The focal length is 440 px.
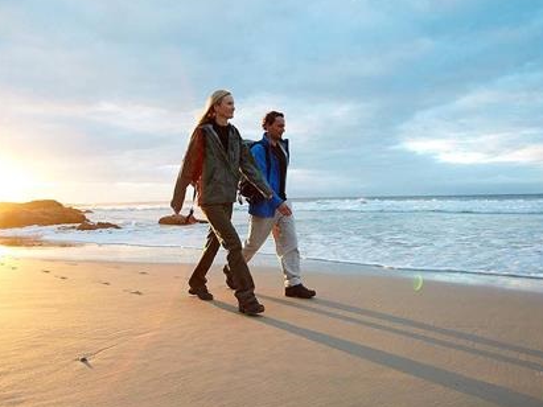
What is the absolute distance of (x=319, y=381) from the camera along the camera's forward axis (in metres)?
2.41

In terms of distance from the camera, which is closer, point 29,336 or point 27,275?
point 29,336

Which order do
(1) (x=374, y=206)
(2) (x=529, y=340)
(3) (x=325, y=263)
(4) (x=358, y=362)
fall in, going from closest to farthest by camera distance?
(4) (x=358, y=362)
(2) (x=529, y=340)
(3) (x=325, y=263)
(1) (x=374, y=206)

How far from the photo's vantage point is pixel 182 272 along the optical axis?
645 cm

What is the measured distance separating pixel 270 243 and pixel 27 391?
856 centimetres

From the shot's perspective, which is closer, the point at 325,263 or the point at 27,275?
the point at 27,275

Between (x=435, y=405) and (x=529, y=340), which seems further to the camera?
(x=529, y=340)

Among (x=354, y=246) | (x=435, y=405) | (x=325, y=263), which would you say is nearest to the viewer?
(x=435, y=405)

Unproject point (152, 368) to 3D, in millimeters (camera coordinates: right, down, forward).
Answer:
(-685, 945, 2518)

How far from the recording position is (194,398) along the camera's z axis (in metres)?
2.14

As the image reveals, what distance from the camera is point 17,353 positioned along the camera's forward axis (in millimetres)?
2627

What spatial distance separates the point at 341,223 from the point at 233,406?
48.9ft

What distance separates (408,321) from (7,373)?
2938 millimetres

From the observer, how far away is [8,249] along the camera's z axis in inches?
388

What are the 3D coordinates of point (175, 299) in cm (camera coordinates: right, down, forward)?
(-101, 100, 457)

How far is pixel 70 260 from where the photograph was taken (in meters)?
7.60

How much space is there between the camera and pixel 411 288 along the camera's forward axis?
206 inches

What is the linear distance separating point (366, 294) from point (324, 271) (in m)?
1.71

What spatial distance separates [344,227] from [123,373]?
1277cm

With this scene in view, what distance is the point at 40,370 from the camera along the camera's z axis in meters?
2.38

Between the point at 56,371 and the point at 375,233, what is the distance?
426 inches

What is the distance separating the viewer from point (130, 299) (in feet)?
14.6

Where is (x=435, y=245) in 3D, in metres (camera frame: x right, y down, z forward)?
(3.35, 0.86, 9.25)
